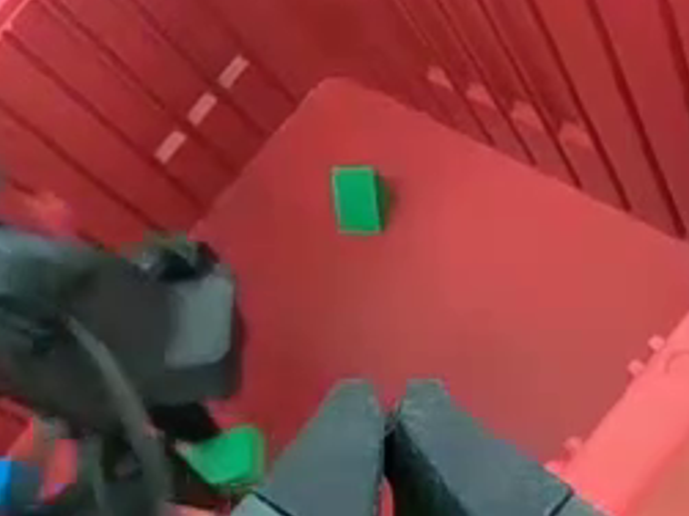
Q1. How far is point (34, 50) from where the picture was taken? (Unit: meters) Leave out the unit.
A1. 0.478

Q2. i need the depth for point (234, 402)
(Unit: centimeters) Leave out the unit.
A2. 51.7

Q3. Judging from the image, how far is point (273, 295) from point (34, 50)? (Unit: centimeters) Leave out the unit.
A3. 19.4

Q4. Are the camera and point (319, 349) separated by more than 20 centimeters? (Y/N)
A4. Y.

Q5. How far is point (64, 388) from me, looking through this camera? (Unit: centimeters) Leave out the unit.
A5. 31.1

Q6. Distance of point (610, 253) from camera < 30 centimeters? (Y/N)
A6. N.

